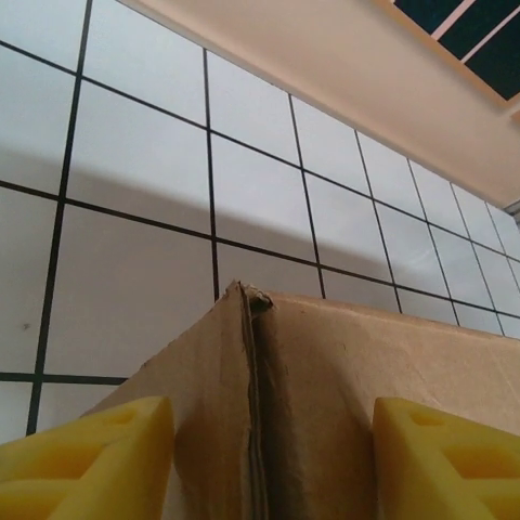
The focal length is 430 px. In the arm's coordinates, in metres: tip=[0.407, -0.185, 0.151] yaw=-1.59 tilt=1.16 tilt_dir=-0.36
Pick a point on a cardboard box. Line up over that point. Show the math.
Cardboard box: at (274, 379)
Going straight down, the gripper lands at: (270, 418)
Error right in the picture ~ -0.011 m
Error up in the picture ~ 0.003 m
Picture right, in the arm's axes = (cos(yaw), sin(yaw)) = (cos(-1.59), sin(-1.59)) = (-0.019, -1.000)
Picture up, in the arm's axes = (-sin(yaw), cos(yaw)) = (1.000, -0.019)
Move = error right * picture right + error up * picture up = -0.011 * (-0.019, -1.000) + 0.003 * (1.000, -0.019) = (0.003, 0.011) m
Goal = tip + move = (0.407, -0.185) + (0.003, 0.011) = (0.410, -0.174) m
Distance to move = sqrt(0.003**2 + 0.011**2) = 0.011 m
Lined up already (within 0.02 m)? 0.011 < 0.02, so yes
